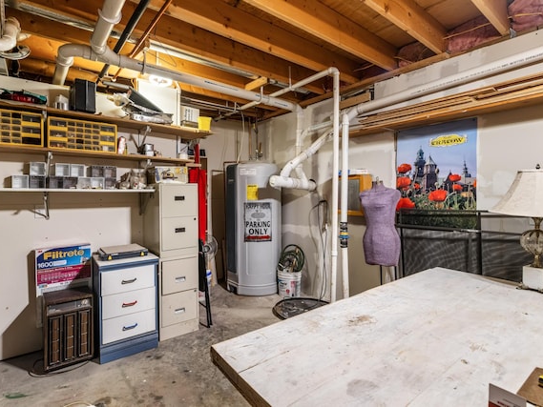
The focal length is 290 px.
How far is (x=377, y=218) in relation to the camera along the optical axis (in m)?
2.55

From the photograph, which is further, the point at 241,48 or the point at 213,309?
the point at 213,309

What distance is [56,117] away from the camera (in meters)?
2.27

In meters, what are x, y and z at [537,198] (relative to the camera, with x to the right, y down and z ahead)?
(1.39, -0.03, 1.54)

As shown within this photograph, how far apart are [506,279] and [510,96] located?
126 centimetres

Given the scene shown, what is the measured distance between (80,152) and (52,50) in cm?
112

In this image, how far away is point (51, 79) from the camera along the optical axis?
3.01m

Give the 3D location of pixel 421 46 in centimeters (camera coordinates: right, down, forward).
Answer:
(140, -148, 273)

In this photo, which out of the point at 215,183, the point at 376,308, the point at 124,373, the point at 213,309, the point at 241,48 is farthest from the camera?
the point at 215,183

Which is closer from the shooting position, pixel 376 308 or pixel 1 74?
pixel 376 308

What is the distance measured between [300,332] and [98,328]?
202cm

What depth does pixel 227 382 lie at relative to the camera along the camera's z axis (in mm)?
2098

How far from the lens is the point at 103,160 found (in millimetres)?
2786

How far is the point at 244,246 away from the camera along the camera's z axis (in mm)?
3824

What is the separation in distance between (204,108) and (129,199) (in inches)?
67.2

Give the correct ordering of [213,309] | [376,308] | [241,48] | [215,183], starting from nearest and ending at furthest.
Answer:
[376,308]
[241,48]
[213,309]
[215,183]

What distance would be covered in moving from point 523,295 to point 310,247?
7.99ft

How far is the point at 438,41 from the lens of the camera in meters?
2.45

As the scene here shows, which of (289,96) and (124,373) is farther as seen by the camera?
(289,96)

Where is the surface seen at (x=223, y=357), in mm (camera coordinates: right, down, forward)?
(-157, 506, 930)

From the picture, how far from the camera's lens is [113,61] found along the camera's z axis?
219 centimetres

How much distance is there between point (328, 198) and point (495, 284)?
2.03 m

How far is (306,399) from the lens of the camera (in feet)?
2.44
